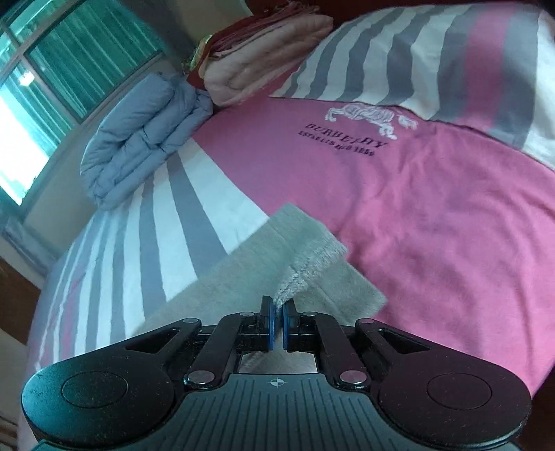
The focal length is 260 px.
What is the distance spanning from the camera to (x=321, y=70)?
47.1cm

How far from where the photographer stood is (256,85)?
735 millimetres

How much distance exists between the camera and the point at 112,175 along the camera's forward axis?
2.441 ft

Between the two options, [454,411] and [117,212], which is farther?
[117,212]

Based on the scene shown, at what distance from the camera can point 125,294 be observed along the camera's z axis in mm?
400

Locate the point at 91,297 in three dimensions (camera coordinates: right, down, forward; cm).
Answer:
(-45.0, 13.3, 49.1)

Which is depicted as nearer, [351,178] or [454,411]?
[454,411]

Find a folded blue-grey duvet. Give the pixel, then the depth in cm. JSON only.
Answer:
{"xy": [139, 139], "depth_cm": 73.2}

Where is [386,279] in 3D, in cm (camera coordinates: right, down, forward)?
(8.6, 2.9, 19.1)

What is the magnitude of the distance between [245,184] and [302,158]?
0.321ft

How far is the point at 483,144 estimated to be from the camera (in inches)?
7.85

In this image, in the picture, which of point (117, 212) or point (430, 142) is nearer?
point (430, 142)

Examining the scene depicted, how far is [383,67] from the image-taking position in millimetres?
336

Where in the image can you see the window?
[52, 69]

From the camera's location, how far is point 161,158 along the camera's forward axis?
770 millimetres

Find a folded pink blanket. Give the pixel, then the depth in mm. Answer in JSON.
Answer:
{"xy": [264, 66], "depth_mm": 706}

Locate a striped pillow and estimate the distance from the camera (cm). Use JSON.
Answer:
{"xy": [434, 52], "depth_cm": 24.4}

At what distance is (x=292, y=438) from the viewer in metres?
0.039

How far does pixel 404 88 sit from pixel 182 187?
472 millimetres

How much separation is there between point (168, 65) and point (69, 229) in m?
1.320

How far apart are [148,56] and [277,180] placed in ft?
5.482
